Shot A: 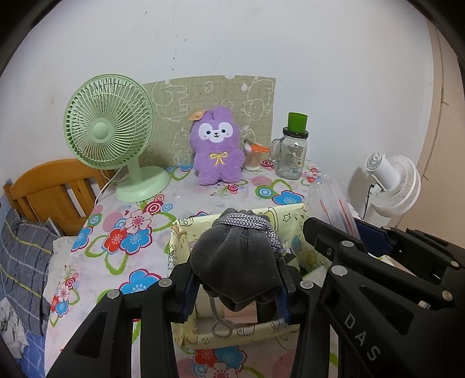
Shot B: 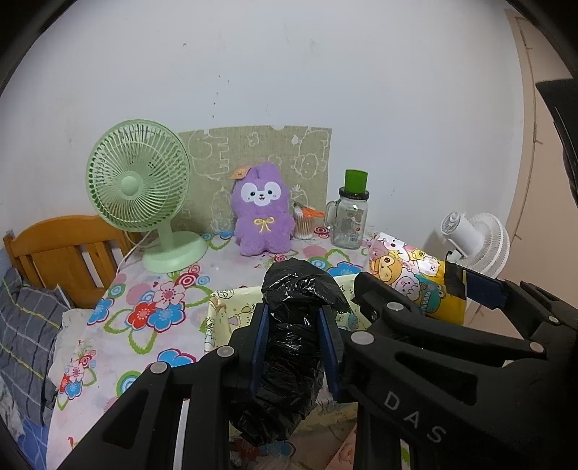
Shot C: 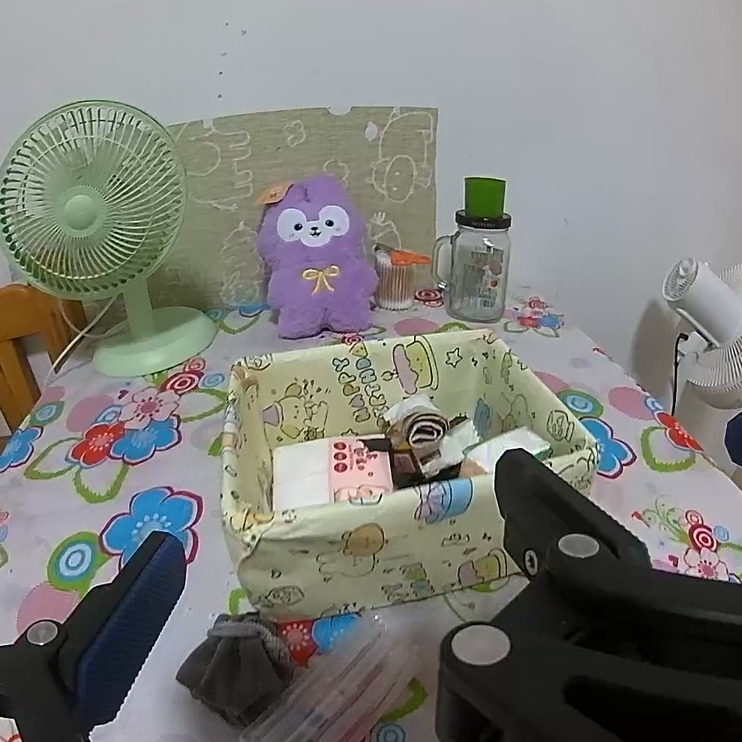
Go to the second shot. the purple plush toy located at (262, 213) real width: 5 inches
